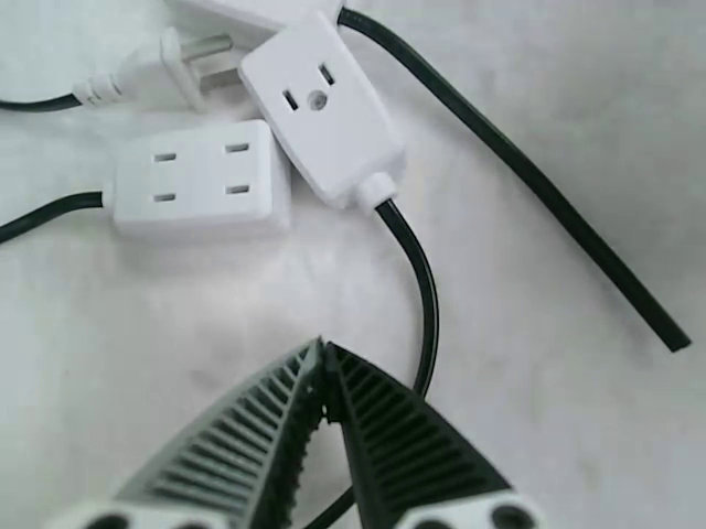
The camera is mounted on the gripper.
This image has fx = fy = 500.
Which is closer to where the photo was taken from, the spot at pixel (x=183, y=304) or the spot at pixel (x=630, y=292)?
spot at pixel (x=630, y=292)
Please tell me the depth of the single socket @ (x=321, y=105) as seen from the camera. Give it in inches.
5
i need the depth for the spot at pixel (x=601, y=409)
Give it in inches.
5
Can you tell how much farther the camera is from the two-prong plug @ (x=167, y=68) than from the spot at pixel (x=616, y=356) (inches)?
1
Which is the far one, the double block @ (x=200, y=182) or the spot at pixel (x=120, y=337)?
spot at pixel (x=120, y=337)
